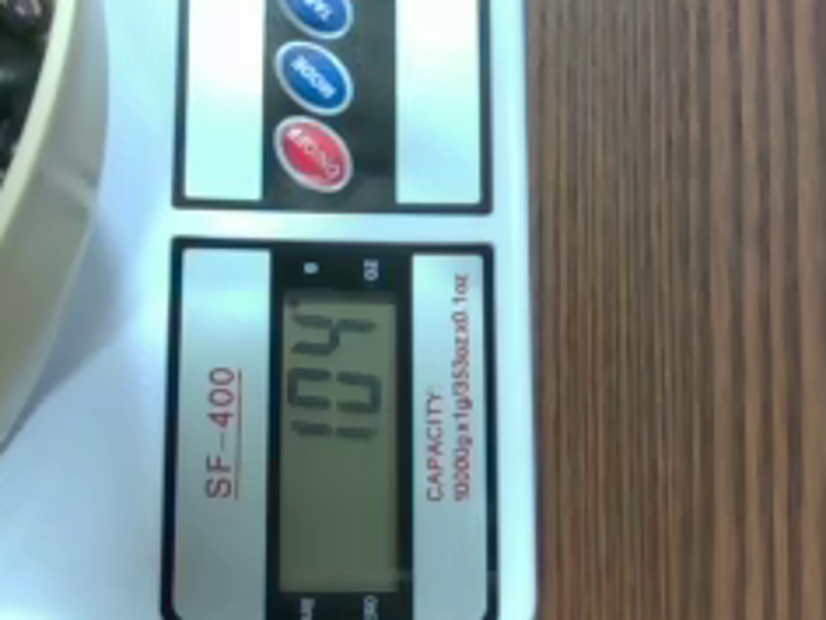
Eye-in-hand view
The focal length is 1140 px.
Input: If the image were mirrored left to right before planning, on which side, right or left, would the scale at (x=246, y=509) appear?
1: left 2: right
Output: 2: right
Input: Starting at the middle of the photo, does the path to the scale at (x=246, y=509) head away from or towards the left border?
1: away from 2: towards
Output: 2: towards
